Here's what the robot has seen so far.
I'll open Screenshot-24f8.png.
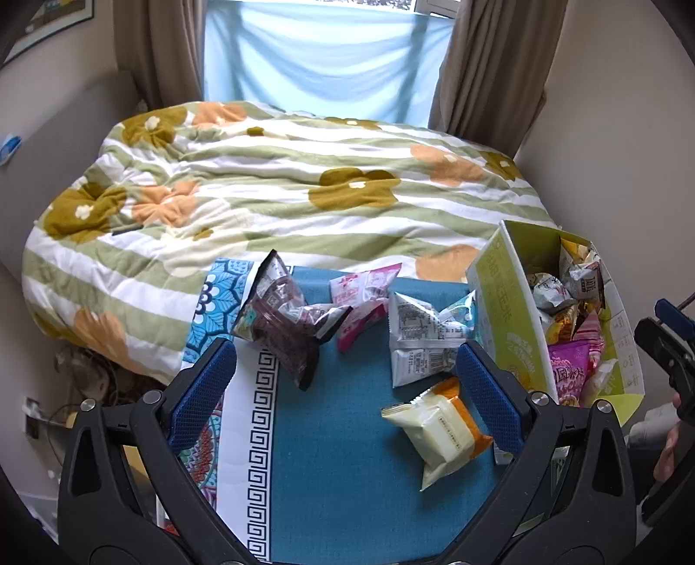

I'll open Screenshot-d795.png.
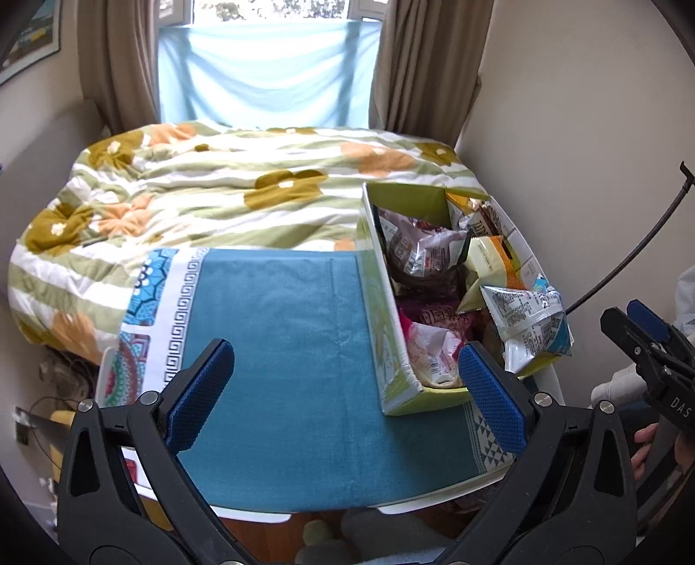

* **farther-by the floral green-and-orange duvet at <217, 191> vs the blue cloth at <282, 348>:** 47.3 centimeters.
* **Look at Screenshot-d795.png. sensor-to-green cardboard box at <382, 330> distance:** 28.1 centimeters.
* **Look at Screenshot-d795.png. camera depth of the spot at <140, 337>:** 30.7 centimeters.
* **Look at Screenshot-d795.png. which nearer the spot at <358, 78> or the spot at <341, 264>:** The spot at <341, 264>.
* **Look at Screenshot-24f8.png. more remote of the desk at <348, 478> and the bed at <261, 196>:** The bed.
